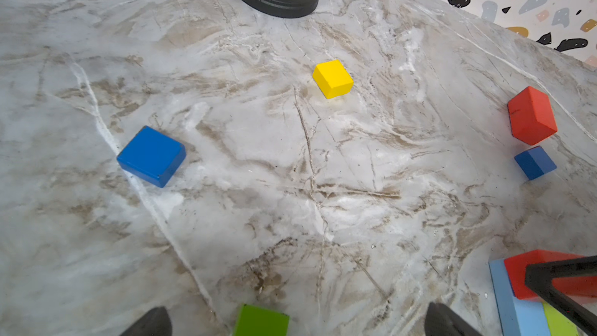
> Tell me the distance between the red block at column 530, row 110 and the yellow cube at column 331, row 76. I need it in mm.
252 millimetres
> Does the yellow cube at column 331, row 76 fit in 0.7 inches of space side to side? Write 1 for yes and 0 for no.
0
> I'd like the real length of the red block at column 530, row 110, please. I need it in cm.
6.5 centimetres
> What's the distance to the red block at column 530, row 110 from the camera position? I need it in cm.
31.1 centimetres
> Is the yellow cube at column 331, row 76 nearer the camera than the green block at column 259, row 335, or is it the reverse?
the green block
